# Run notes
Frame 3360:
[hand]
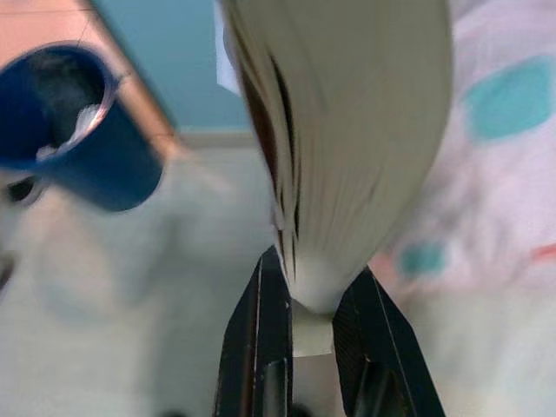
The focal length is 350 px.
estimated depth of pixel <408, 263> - 9.4 in
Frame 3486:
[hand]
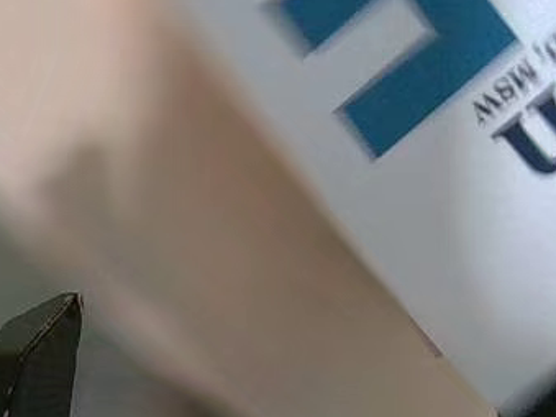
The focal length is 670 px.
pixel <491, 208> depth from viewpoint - 2.8 in
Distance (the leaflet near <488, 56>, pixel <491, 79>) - 0.1 in
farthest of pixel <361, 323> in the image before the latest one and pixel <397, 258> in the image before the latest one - Pixel <397, 258> in the image before the latest one
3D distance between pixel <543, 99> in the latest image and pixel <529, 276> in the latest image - 0.8 in
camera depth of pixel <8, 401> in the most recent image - 3.0 in
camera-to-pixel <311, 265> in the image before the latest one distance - 2.8 in
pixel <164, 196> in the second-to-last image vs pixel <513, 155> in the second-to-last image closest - Pixel <513, 155> in the second-to-last image
